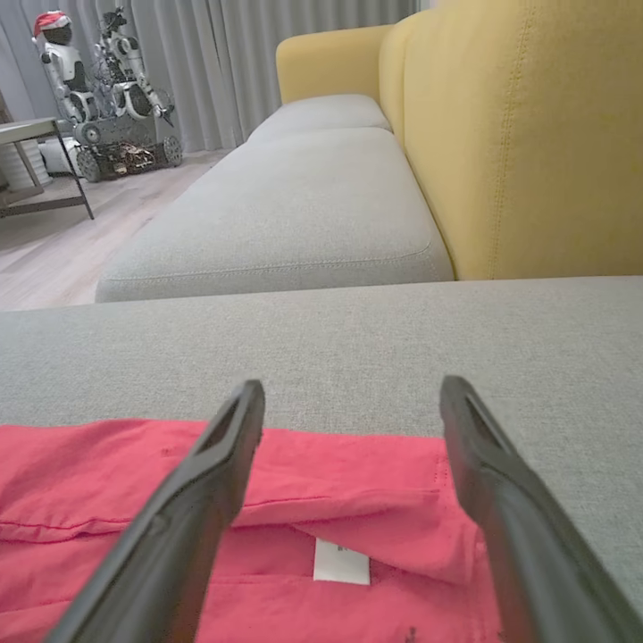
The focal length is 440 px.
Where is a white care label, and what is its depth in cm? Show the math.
Position in the image: (339, 563)
Edges: (315, 559), (369, 564)
Size in the image = √((369 − 315)² + (564 − 559)²) = 54 px
Actual size ≈ 2.6 cm
Depth = focal length × actual size ÷ size in the image = 440 × 2.6 ÷ 54 = 21.2 cm
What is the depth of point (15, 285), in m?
1.58
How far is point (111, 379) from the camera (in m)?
0.35
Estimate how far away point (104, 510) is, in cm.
23.6
